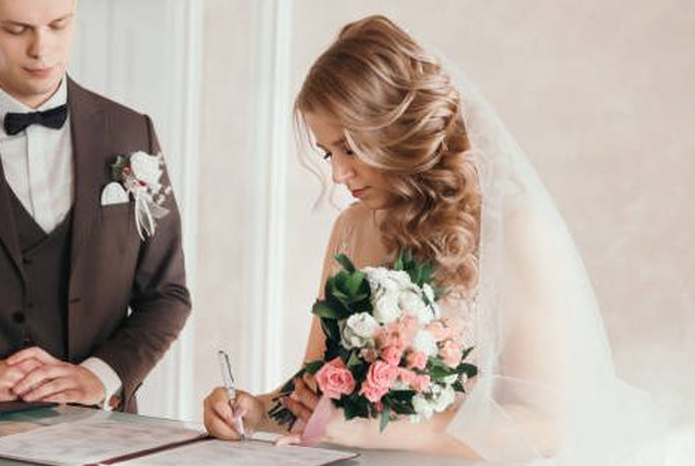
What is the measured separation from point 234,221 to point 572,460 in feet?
9.79

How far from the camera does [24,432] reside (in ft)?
8.05

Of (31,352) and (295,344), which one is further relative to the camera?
(295,344)

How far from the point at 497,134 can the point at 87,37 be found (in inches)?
136

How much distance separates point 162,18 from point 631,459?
3.63 meters

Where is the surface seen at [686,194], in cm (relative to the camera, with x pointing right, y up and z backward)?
(135, 15, -419)

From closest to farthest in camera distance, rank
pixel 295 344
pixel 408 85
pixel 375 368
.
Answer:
pixel 375 368 → pixel 408 85 → pixel 295 344

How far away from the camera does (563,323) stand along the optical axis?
8.24 feet

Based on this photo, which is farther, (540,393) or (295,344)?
(295,344)

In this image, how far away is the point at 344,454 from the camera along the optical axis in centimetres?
223

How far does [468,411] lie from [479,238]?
531 mm

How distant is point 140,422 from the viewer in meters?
2.63

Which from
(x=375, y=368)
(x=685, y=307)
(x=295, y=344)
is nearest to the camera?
(x=375, y=368)

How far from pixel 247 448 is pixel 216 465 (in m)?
0.20

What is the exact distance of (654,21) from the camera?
4252 millimetres

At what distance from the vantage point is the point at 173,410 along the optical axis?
5.27 meters

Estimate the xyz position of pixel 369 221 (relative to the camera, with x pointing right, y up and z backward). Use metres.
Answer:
(0.07, 0.03, -3.10)

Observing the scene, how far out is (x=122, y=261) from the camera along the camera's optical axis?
3.72m

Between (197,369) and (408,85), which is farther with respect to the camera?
(197,369)

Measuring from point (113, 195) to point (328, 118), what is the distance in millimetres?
1255

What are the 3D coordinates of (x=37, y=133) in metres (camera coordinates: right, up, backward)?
(-1.07, 0.34, -3.70)

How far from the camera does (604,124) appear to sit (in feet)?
14.2

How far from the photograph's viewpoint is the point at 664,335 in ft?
13.8
